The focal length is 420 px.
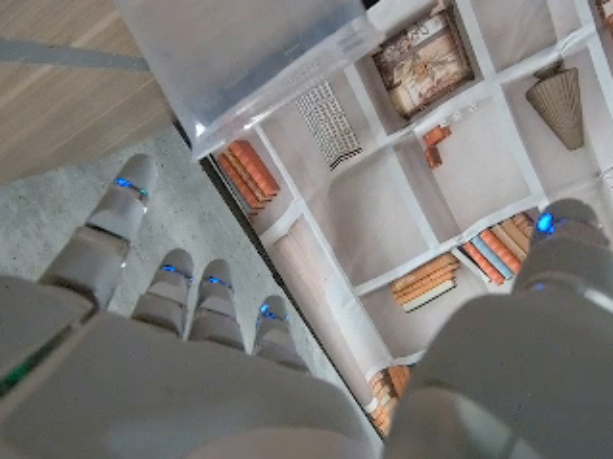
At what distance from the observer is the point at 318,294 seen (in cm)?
81.1

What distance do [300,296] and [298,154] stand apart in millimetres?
237

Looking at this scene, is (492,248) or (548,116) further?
(492,248)

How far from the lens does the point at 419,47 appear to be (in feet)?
2.22

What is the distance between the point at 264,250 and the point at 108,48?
47.8 cm

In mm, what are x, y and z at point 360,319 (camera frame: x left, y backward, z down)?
(-104, -823, 162)

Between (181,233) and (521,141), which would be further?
(181,233)

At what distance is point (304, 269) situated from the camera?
773 mm

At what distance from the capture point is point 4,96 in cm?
27.0

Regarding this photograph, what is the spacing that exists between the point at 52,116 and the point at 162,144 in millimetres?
541

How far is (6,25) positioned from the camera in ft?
0.66

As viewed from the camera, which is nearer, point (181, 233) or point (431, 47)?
point (431, 47)

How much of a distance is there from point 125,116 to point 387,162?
41.7 cm

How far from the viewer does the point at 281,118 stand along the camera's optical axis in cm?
72.6

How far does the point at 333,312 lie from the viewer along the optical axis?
81.9 cm

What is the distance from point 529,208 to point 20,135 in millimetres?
731

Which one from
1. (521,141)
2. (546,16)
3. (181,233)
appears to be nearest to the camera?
(546,16)

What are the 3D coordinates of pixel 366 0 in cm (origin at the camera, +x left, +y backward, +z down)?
(-9.1, -65.8, -32.2)

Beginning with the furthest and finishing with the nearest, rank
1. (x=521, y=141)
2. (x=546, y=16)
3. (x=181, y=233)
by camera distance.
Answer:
(x=181, y=233), (x=521, y=141), (x=546, y=16)

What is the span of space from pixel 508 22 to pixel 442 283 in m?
0.40

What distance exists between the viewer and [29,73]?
26.0cm

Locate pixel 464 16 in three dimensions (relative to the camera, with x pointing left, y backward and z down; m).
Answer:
(-0.241, -0.659, -0.301)

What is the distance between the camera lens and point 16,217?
47.4 centimetres
